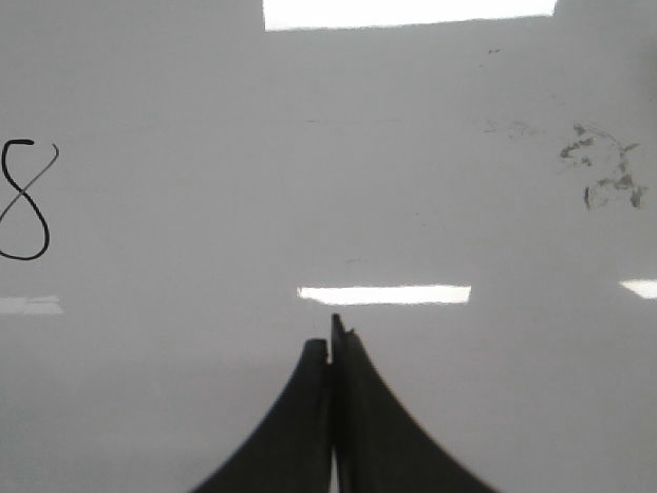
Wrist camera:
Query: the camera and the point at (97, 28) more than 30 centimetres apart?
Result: yes
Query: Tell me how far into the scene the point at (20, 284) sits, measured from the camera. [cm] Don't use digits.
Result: thirty-five centimetres
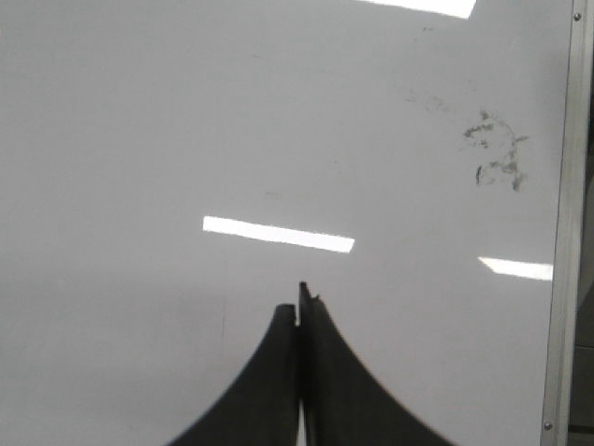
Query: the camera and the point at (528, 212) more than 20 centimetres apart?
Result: yes
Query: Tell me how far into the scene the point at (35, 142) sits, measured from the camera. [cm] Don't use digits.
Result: thirty-two centimetres
